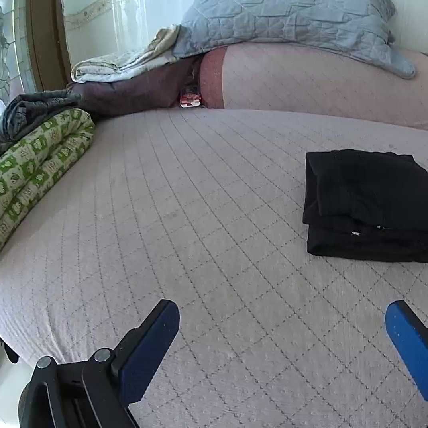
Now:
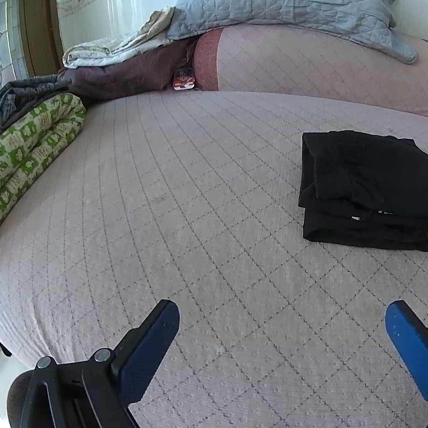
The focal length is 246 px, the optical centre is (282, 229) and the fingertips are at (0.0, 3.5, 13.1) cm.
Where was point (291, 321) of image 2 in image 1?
[297, 328]
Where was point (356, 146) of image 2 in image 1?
[356, 164]
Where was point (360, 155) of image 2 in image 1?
[360, 173]
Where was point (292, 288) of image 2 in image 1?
[297, 299]
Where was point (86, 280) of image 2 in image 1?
[101, 290]
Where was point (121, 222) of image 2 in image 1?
[134, 237]
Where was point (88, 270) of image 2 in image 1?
[103, 281]
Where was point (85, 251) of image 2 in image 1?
[99, 263]
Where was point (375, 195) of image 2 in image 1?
[374, 211]
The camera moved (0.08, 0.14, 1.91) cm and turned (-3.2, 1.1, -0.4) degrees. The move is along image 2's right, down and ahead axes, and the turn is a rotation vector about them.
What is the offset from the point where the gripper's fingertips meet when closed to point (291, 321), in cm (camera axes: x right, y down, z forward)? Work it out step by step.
Match in image 1: (297, 328)
Lens distortion: small
With the camera's turn undone = (297, 328) rotated by (3.2, -1.1, 0.4) degrees = (291, 312)
Parallax in y = 312 − 321 = -9 px, too small to triangulate
Depth by eye ≈ 19.6 cm
Right of the camera ≈ 0.7 cm
Down from the camera ≈ 7.7 cm
From the fingertips = (right, down, depth) − fingertips = (0.7, 7.7, 19.6) − (0.0, 3.5, 13.1) = (0.7, 4.2, 6.5) cm
Between the fingers? no
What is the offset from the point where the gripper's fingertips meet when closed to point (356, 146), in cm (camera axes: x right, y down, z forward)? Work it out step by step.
Match in image 1: (356, 164)
Lens distortion: small
With the camera's turn undone = (356, 164) rotated by (3.2, -1.1, 0.4) degrees = (353, 150)
Parallax in y = 150 − 146 = 4 px, too small to triangulate
Depth by eye ≈ 29.0 cm
Right of the camera ≈ 9.3 cm
Down from the camera ≈ -10.6 cm
From the fingertips = (right, down, depth) − fingertips = (9.3, -10.6, 29.0) − (0.0, 3.5, 13.1) = (9.3, -14.1, 15.9) cm
Between the fingers? no
